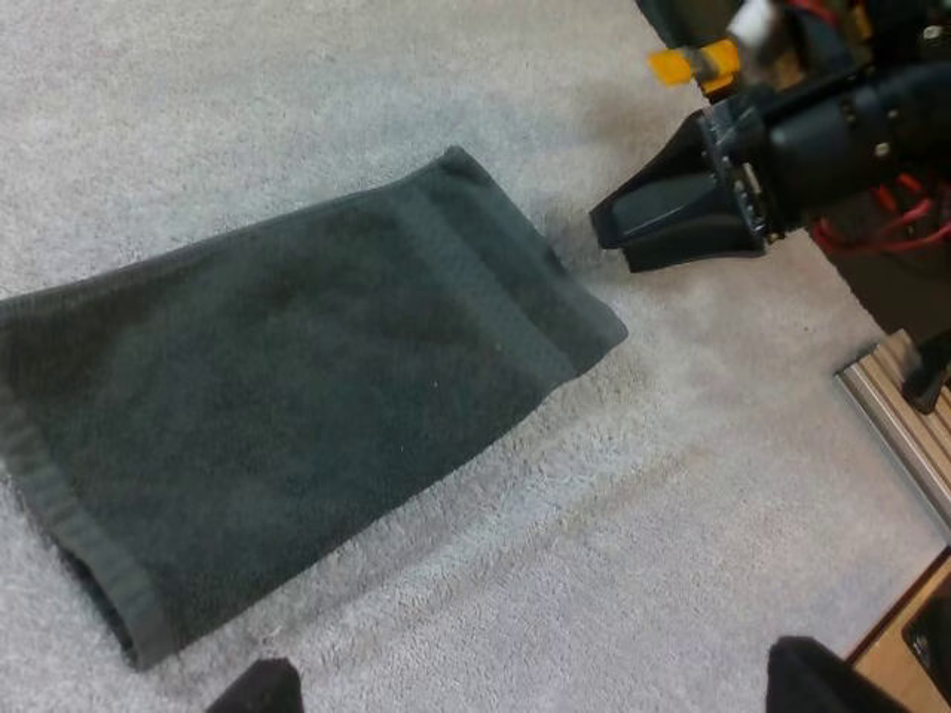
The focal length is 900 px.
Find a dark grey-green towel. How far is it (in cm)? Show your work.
Location: (219, 404)
Endpoints: (209, 241), (387, 509)
Span in the image = √((387 - 209)² + (509 - 241)²) = 322 px
Real span ≈ 13.8 cm
Depth = focal length · real span / span in the image = 900 · 13.8 / 322 = 38.6 cm
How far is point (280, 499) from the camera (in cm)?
36.6
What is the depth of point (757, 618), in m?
0.444
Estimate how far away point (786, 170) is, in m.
0.386
